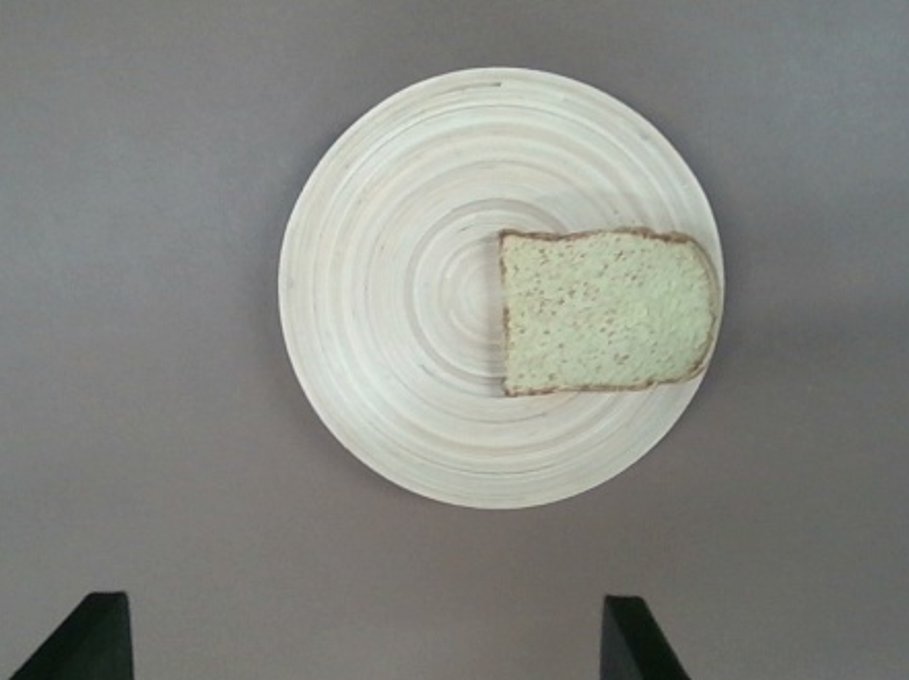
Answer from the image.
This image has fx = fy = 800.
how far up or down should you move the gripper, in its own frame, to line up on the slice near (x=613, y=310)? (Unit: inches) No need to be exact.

It's 2 in up in the gripper's frame.

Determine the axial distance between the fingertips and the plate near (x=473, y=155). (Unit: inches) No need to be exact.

16 in.

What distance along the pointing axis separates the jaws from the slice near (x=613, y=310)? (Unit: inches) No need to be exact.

Around 15 in to go.

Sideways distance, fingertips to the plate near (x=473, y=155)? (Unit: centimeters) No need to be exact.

Estimate: 5 cm right.

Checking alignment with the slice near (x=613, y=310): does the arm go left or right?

That's right.

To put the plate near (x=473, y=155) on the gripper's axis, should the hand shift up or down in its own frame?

It's up in the gripper's frame.

